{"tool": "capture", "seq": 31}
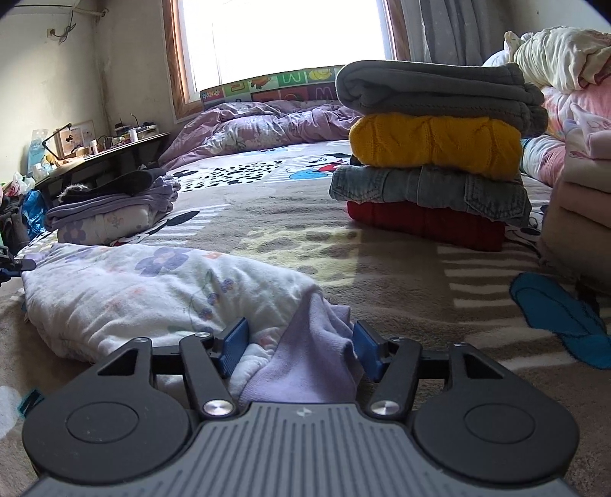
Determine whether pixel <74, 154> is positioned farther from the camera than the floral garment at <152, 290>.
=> Yes.
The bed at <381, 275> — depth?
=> About 23.7 cm.
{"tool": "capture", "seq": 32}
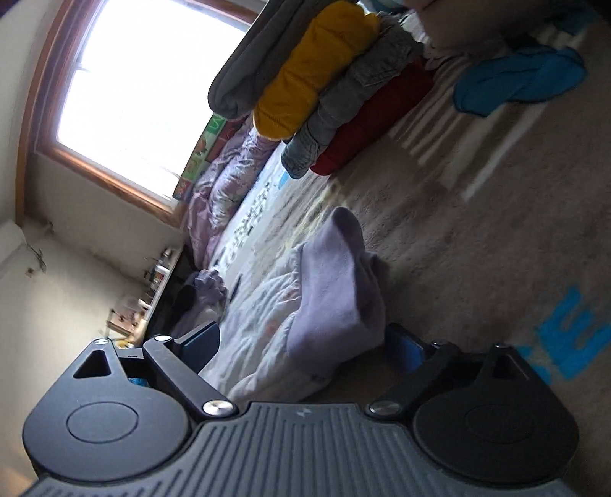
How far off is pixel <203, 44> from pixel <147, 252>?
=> About 158.9 cm.
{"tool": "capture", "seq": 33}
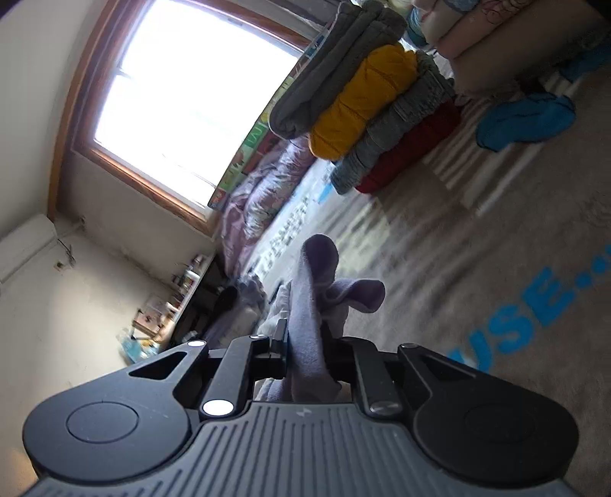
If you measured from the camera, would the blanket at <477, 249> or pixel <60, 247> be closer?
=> The blanket at <477, 249>.
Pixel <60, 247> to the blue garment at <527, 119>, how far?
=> About 283.6 cm.
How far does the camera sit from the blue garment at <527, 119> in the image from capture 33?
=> About 15.6 cm.
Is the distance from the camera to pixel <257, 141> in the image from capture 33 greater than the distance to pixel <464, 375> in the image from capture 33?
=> Yes.
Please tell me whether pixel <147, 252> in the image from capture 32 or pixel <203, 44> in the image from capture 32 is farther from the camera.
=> Pixel <147, 252> in the image from capture 32.
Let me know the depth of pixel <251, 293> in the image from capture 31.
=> About 14.8 cm.
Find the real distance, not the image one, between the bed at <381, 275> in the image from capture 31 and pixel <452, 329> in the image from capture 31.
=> About 8.4 cm.
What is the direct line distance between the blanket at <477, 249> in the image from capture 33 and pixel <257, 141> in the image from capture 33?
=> About 168.9 cm.
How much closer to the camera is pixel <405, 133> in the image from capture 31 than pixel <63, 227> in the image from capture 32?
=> 160.3 cm.
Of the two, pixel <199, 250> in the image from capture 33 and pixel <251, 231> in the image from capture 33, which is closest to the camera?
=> Pixel <251, 231> in the image from capture 33.
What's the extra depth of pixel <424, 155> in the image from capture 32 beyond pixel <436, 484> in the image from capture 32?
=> About 15.4 cm.
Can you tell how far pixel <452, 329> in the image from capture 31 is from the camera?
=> About 16.6 cm.
